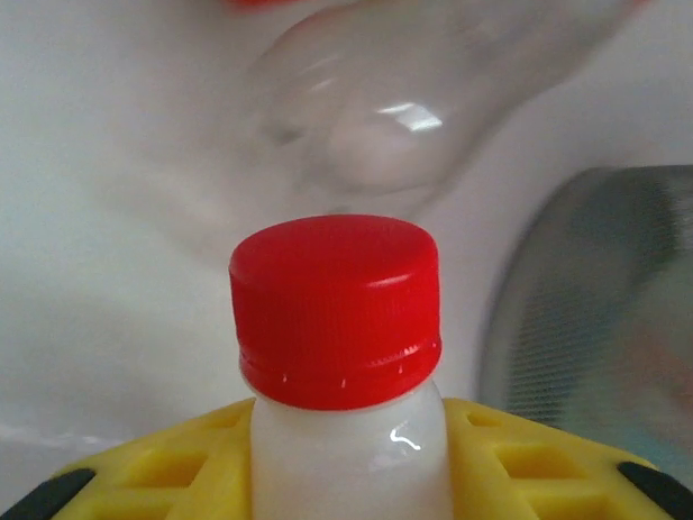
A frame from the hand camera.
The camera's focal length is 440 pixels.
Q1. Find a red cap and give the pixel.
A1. (336, 311)

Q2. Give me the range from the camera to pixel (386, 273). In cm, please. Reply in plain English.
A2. Approximately 6.1 centimeters.

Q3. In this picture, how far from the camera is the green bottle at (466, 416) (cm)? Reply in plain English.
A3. I don't see the green bottle anywhere in the frame.

